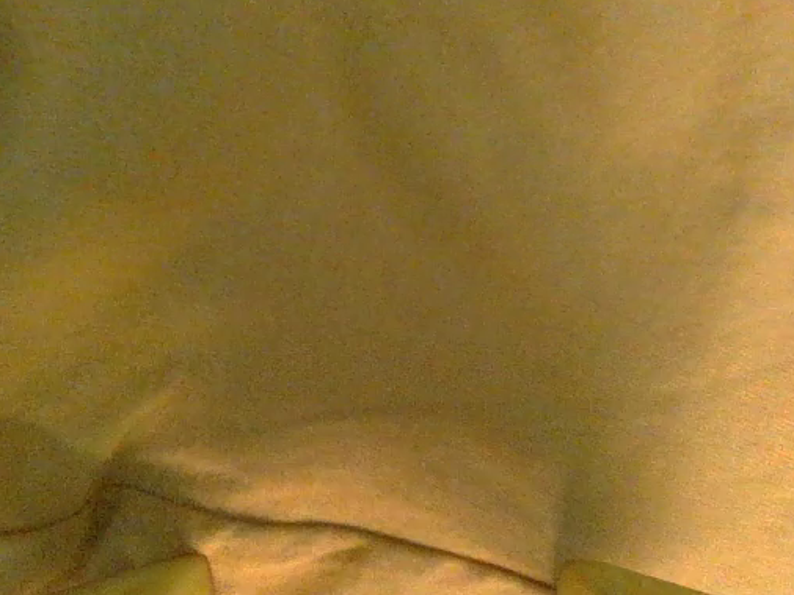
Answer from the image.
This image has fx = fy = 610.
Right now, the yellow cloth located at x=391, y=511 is 13 mm from the gripper tips.
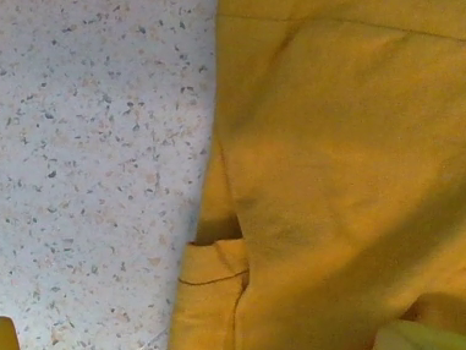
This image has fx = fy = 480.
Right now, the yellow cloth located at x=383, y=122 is 120 mm from the gripper tips.
